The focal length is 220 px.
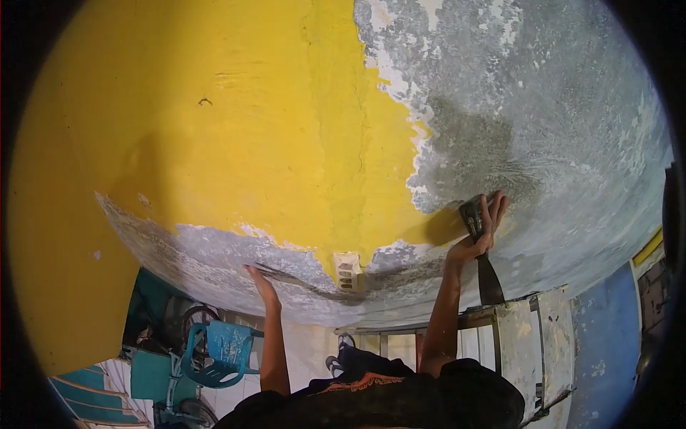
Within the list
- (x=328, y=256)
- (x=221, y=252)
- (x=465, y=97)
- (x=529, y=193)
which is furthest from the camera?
(x=221, y=252)

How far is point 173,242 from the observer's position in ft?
1.865

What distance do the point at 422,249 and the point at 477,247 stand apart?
171 mm

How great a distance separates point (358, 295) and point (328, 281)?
176 mm

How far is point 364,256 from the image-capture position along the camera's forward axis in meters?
0.501

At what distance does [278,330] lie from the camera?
19.63 inches

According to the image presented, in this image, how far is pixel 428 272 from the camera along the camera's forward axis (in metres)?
0.571

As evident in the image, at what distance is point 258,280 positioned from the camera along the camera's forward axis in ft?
1.803

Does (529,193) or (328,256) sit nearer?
(529,193)

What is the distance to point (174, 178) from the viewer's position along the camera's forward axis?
0.313 meters

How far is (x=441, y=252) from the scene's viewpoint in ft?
1.554

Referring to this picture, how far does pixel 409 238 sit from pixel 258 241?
0.336m

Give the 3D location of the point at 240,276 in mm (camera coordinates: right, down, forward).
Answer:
(-392, 219, 748)

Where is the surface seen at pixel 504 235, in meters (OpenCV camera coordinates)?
(0.365, 0.039, 0.403)

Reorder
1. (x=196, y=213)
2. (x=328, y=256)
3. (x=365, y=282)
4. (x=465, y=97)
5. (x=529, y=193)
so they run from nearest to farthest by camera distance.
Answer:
(x=465, y=97), (x=529, y=193), (x=196, y=213), (x=328, y=256), (x=365, y=282)

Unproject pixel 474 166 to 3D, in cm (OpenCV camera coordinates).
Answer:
(18.2, -7.3, 26.3)

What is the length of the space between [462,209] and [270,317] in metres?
0.496

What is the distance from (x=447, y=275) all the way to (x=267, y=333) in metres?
0.435

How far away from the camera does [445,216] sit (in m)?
0.363

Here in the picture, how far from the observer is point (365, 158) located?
0.272m

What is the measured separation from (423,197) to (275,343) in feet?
1.533

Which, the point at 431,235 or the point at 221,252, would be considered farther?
the point at 221,252

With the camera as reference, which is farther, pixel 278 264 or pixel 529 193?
pixel 278 264
